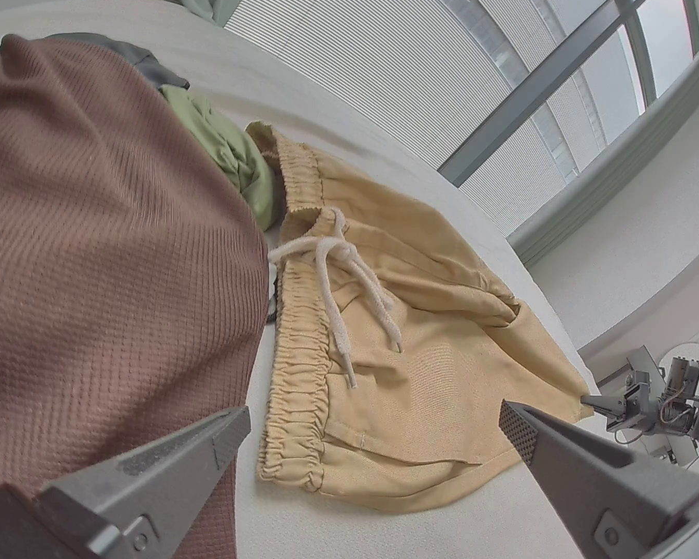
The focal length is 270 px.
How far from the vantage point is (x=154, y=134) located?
0.118m

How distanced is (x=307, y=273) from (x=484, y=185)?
1.575 m

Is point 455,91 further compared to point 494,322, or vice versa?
point 455,91

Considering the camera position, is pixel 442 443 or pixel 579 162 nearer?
pixel 442 443

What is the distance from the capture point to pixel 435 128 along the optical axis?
1208 millimetres

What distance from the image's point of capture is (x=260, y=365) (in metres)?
0.135

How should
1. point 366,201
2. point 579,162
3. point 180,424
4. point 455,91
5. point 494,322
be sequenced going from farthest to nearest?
point 579,162 → point 455,91 → point 494,322 → point 366,201 → point 180,424

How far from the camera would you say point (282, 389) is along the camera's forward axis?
0.414 feet

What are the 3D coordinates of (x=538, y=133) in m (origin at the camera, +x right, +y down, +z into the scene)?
(1.055, -0.827, 1.167)

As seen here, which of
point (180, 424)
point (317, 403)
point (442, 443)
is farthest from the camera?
point (442, 443)

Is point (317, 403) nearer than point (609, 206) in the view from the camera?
Yes

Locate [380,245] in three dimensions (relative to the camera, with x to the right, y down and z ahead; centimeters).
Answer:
(2.6, -2.8, 22.0)

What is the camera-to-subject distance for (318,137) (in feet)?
1.334

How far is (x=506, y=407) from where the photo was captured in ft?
0.270

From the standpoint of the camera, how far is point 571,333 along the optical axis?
5.047 ft

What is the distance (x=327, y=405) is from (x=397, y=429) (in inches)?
1.99

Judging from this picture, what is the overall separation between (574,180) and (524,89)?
0.780 metres

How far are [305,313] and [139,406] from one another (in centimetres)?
10.3

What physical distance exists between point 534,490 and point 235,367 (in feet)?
1.011

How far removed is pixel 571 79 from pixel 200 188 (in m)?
1.804

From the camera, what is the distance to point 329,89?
1001 millimetres

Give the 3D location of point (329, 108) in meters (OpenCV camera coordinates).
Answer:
(-0.053, -0.409, 0.575)

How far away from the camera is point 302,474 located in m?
0.107
